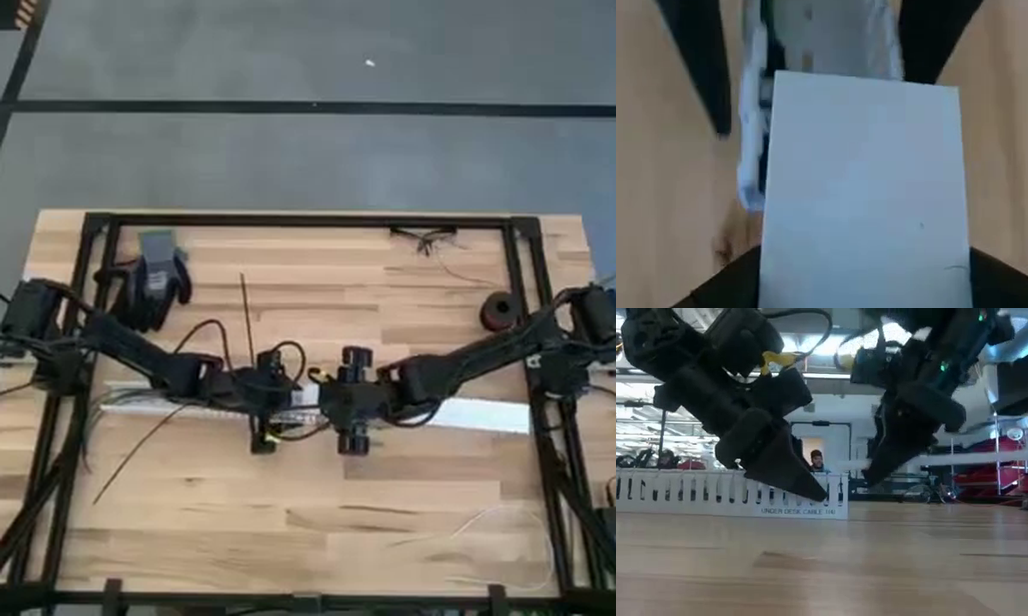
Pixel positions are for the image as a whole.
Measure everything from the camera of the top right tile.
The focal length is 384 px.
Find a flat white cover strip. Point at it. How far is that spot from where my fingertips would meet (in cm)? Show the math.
Where the fingertips would meet: pixel (865, 270), depth ≈ 10.9 cm
Flat white cover strip: pixel (859, 238), depth ≈ 8.8 cm
Ahead = object depth - fingertip depth = 8.8 - 10.9 = -2.1 cm
Right of the fingertips ≈ -0.3 cm
Down from the fingertips ≈ -1.1 cm
Distance = √(ahead² + right² + down²) = √((-2.1)² + (-0.3)² + (-1.1)²) = 2.4 cm
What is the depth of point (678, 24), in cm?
10.6
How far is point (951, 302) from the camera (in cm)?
8.7
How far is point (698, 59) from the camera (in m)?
0.112
